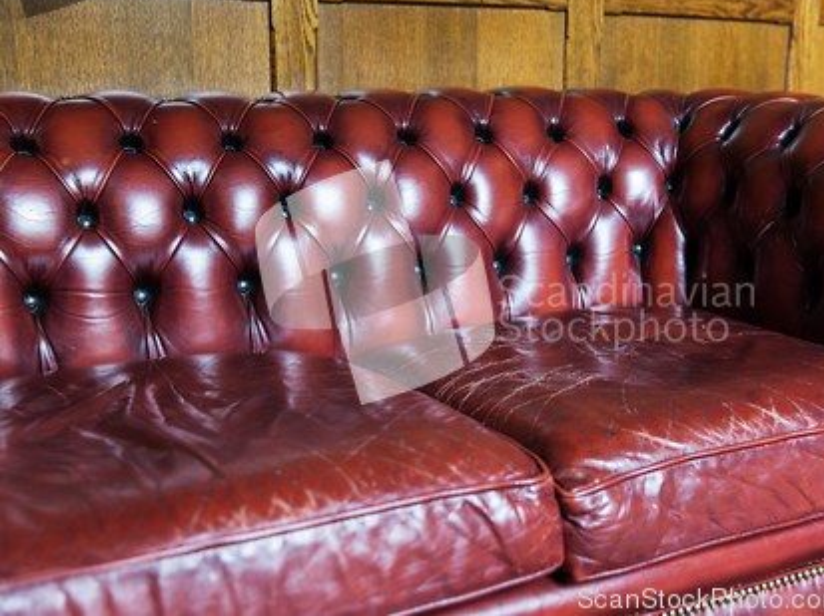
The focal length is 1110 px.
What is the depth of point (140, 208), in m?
1.406
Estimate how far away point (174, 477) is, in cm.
105.7
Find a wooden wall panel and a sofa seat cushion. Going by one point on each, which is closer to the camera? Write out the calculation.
Wooden wall panel: at (437, 46), depth ≈ 203.4 cm
Sofa seat cushion: at (705, 427), depth ≈ 121.6 cm
Comparison: 121.6 < 203.4
Answer: sofa seat cushion
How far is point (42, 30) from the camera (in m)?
1.738
